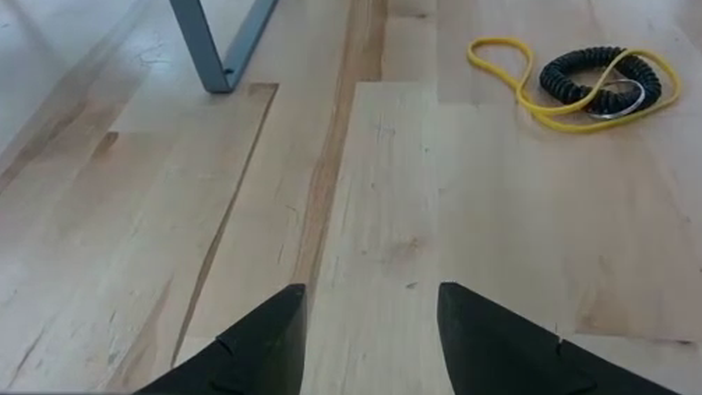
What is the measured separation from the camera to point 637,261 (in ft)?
0.54

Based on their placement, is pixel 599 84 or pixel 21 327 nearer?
pixel 21 327

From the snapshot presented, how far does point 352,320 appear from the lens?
156 millimetres

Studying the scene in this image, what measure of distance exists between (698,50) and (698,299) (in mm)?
163

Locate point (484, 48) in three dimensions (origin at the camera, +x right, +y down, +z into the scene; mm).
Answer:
(77, -86, 268)

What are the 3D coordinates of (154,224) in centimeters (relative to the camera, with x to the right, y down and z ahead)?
(-8.6, 1.2, 19.3)

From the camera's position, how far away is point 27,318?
6.49 inches

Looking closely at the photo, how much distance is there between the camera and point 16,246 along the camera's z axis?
0.19 m

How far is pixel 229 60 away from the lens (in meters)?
0.28

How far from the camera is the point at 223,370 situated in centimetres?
6.2

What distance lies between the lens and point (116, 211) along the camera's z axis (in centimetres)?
20.1

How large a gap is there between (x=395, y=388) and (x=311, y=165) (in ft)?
0.36

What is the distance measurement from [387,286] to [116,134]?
0.17m

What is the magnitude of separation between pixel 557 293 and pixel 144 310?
149 millimetres

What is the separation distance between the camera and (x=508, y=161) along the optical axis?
0.20m

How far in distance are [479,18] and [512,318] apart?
0.825 feet

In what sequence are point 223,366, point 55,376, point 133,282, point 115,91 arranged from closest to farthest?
point 223,366, point 55,376, point 133,282, point 115,91

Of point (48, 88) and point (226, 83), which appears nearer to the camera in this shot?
point (226, 83)

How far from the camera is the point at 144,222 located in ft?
0.64

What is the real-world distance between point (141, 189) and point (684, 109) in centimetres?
25.7

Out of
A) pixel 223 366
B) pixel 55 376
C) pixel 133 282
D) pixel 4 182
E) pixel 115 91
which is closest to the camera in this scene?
pixel 223 366

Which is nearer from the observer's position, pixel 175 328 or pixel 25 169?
pixel 175 328

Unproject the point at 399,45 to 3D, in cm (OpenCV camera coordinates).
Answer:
(2.9, -9.1, 27.7)
